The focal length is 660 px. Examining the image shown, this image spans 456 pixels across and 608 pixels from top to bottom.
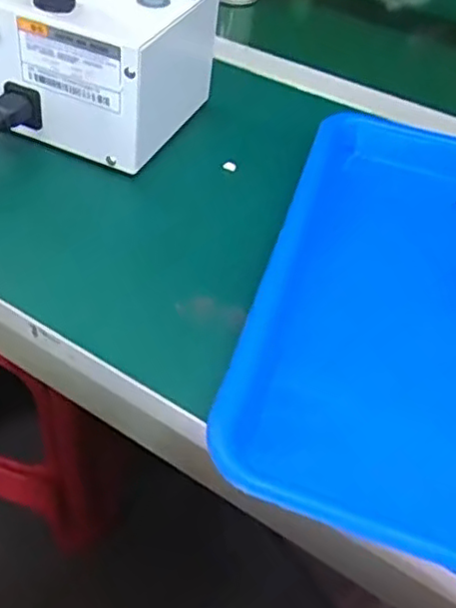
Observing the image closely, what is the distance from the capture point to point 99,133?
456mm

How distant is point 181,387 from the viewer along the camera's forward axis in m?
0.358

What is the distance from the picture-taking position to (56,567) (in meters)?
1.055

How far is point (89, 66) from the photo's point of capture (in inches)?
16.52

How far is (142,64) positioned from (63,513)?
2.324 feet

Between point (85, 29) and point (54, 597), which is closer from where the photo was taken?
point (85, 29)

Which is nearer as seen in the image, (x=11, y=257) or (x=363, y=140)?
(x=11, y=257)

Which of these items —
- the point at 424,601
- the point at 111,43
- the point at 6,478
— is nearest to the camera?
the point at 424,601

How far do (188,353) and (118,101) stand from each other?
7.12 inches

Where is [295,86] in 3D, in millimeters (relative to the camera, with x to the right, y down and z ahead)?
(63, -200, 595)

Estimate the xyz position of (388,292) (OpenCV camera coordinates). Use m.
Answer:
(0.102, -0.009, 0.435)

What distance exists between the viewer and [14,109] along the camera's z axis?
1.462 ft

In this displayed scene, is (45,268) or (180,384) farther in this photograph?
(45,268)

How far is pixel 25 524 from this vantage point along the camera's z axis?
1.060 metres

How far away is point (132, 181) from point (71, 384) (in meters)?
0.159

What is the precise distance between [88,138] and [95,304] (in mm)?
140

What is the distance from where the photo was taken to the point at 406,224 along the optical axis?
0.488m

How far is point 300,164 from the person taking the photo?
1.569ft

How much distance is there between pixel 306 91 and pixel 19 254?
312mm

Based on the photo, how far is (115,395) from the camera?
37.3cm

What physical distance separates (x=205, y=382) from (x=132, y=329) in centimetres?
5.6

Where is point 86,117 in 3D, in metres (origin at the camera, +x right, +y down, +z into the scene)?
(-0.101, -0.132, 0.451)

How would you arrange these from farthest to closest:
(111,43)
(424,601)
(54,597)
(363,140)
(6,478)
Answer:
(54,597), (6,478), (363,140), (111,43), (424,601)
